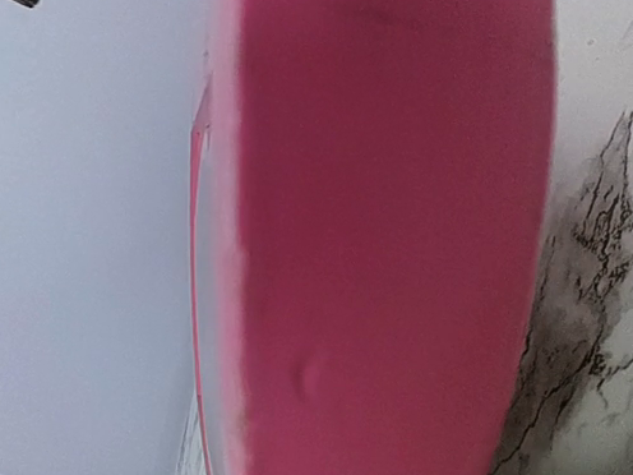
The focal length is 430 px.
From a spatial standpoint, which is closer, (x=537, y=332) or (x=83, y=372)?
(x=537, y=332)

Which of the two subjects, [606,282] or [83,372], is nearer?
[606,282]

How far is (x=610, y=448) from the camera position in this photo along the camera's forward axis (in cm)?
7.6

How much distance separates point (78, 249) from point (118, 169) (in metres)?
0.133

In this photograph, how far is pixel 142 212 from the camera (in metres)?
0.570

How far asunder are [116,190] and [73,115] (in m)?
0.123

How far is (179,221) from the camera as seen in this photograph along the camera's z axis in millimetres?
589

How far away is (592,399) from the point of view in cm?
8.5

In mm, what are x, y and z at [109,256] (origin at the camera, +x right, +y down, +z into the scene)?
(-300, 25, 574)

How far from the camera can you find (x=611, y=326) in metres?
0.086

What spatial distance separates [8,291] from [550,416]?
0.699 meters

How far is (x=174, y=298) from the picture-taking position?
0.619 metres

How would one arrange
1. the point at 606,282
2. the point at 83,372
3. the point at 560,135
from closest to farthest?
the point at 606,282, the point at 560,135, the point at 83,372

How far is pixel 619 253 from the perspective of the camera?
89 mm

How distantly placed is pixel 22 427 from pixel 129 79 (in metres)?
0.636

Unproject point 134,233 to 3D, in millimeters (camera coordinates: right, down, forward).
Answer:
(-258, -8, 576)

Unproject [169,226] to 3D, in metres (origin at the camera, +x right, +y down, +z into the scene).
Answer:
(-0.209, -0.016, 0.586)

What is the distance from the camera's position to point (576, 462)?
0.083m

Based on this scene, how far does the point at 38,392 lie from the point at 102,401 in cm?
11.9

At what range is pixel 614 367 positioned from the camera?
82mm

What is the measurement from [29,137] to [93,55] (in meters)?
0.143

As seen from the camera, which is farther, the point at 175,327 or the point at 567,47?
the point at 175,327

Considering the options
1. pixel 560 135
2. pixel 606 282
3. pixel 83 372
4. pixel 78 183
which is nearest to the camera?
pixel 606 282
